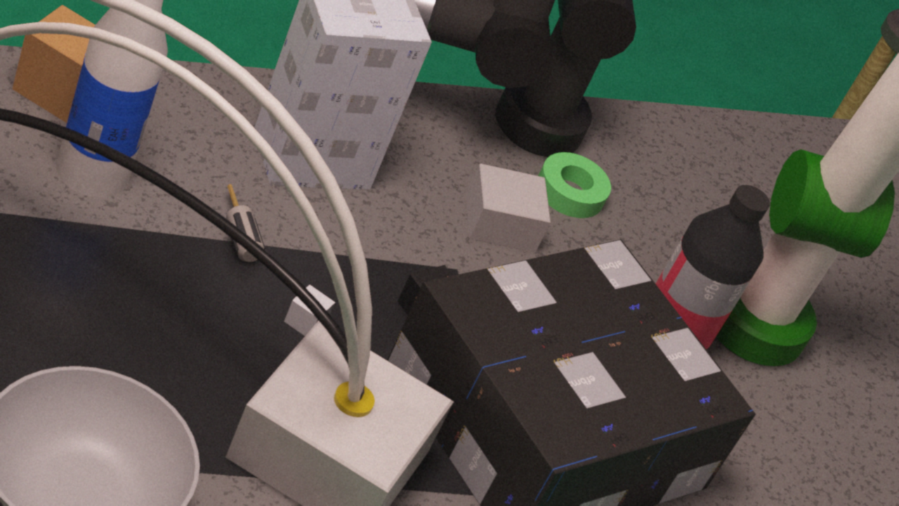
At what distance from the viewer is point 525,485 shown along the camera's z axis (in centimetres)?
143.0

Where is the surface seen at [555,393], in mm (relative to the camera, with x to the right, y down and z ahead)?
(78, 104, 1454)

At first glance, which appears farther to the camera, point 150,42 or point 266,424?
point 150,42

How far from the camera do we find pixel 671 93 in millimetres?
3111

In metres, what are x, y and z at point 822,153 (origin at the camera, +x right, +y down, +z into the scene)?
(0.373, -0.099, 1.959)

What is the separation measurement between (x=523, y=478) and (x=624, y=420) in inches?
3.55

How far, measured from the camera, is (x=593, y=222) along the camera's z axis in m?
1.764

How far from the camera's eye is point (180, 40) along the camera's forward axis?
1.314 metres

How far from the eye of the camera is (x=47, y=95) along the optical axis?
5.317 feet

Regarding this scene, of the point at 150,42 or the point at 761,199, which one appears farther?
the point at 761,199

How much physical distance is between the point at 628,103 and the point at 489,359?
52.7 cm

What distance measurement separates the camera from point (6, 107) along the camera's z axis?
5.309ft

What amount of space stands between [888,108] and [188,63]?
2.008 ft

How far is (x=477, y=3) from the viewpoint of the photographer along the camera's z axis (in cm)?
168.3

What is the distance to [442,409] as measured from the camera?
1.449 meters

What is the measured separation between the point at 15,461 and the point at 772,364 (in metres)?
0.675

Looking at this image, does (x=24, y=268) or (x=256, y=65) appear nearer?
(x=24, y=268)
